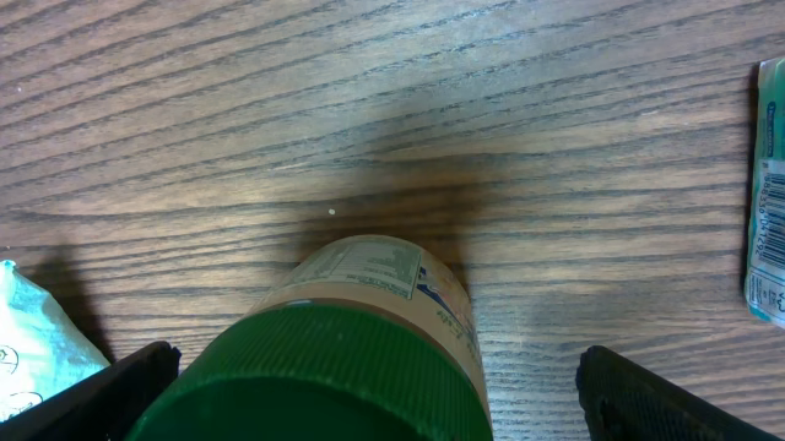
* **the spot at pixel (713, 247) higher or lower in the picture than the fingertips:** higher
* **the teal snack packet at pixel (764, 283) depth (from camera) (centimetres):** 11
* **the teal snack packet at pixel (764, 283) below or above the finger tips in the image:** above
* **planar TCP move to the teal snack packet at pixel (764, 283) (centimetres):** 11 right, 1 up
